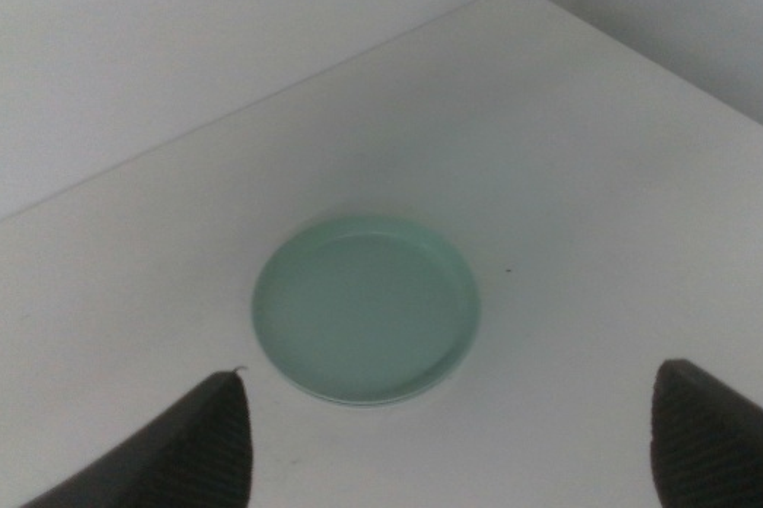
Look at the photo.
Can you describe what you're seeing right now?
I see a shallow, round, pale green dish on a plain whitish surface, with two dark gripper fingers reaching in from the bottom corners.
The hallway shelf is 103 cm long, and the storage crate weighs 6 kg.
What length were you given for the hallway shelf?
The hallway shelf is 103 cm long.
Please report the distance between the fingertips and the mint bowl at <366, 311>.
43.9 cm
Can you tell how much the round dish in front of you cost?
No, I can't tell its price from a photo.
